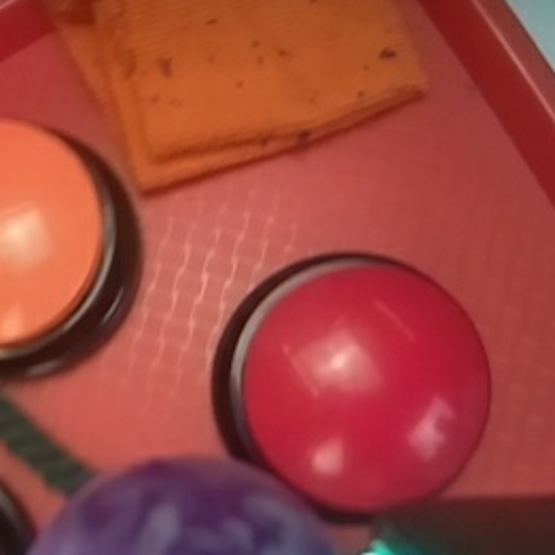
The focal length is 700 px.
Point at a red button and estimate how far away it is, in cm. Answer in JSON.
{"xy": [361, 376], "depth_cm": 20.7}
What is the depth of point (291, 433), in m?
0.211
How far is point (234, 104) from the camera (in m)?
0.233
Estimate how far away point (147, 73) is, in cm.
23.3
